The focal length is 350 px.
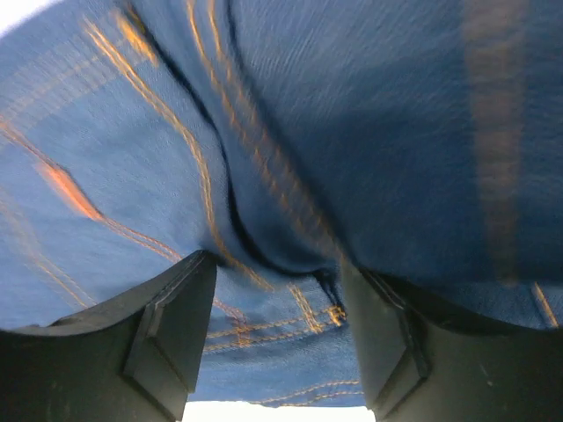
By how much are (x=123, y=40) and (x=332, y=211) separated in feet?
0.29

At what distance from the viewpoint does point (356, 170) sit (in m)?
0.11

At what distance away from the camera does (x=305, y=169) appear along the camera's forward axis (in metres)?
0.11

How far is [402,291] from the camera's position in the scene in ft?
0.31

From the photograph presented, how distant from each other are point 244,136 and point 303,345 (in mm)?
98

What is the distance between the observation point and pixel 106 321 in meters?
0.07

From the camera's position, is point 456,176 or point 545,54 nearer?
point 545,54

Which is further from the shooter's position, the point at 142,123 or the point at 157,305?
the point at 142,123

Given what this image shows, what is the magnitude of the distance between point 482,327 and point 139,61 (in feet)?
0.41

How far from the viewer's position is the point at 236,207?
0.13m

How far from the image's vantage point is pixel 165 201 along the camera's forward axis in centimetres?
14.1

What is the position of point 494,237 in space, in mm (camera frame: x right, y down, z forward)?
(68, 9, 109)

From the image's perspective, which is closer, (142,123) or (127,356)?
(127,356)

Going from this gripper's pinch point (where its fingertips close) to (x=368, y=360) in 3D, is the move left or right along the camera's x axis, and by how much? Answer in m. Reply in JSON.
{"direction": "right", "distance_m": 0.033}

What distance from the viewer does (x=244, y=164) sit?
4.70 inches

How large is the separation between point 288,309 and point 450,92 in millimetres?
103

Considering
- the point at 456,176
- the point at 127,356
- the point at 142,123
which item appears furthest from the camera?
the point at 142,123

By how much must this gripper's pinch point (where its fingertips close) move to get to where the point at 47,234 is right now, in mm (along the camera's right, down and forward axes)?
(-112, -7, 20)

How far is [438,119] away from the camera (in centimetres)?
9.9

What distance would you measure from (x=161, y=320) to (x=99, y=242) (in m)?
0.10

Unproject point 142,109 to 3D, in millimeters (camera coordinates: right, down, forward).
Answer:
(-49, -36, 123)

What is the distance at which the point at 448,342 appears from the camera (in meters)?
0.06

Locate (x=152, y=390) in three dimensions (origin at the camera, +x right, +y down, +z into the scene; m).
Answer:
(-0.031, 0.044, 0.083)

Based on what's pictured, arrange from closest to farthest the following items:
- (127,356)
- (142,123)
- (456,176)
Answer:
(127,356) < (456,176) < (142,123)

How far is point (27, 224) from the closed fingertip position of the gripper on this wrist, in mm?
122

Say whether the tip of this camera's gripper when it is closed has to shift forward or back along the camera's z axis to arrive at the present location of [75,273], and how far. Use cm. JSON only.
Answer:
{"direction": "forward", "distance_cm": 2.8}

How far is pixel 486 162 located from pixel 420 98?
2.7cm
